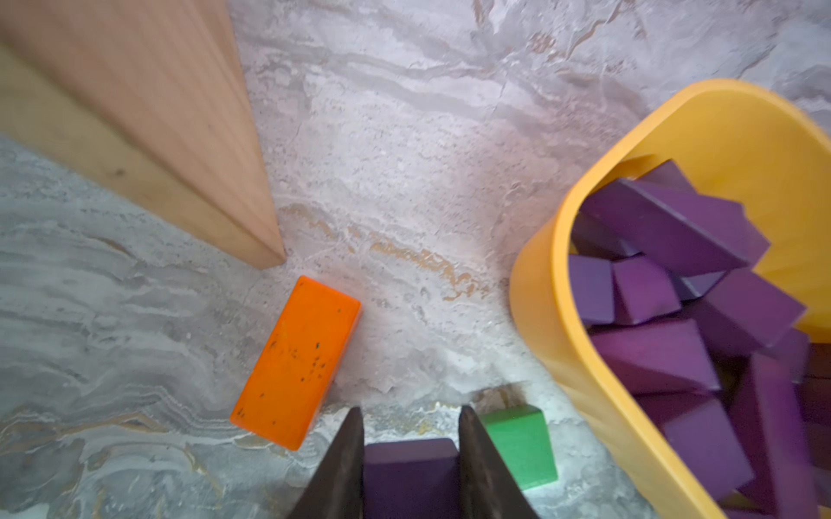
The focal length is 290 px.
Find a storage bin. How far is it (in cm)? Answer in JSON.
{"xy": [544, 286], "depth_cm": 11.2}
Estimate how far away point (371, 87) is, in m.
0.187
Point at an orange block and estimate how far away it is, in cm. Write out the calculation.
Position in the image: (297, 359)
Endpoints: (264, 347), (333, 379)
Span in the image = √((333 - 264)² + (379 - 347)²) = 76 px
Physical span ≈ 3.1 cm
Depth = focal length · physical span / span in the image = 290 · 3.1 / 76 = 11.8 cm
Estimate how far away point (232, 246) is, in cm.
11.3
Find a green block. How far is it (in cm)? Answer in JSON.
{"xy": [522, 445], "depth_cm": 13.6}
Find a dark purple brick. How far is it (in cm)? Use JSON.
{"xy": [411, 475], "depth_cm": 8.0}
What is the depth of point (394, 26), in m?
0.201
